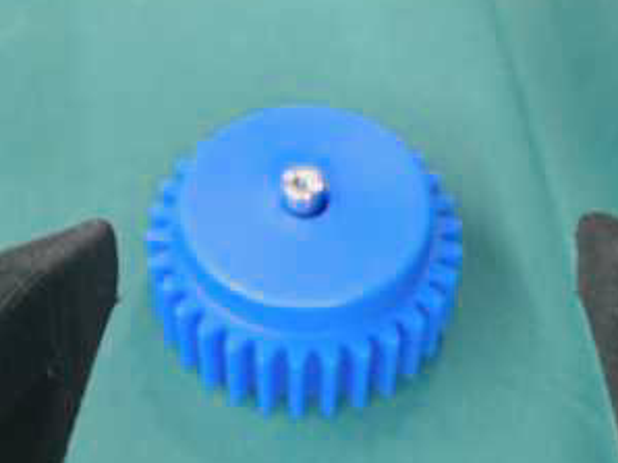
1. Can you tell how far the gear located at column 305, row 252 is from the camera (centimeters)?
37 centimeters
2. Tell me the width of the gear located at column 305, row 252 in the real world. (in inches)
4 inches
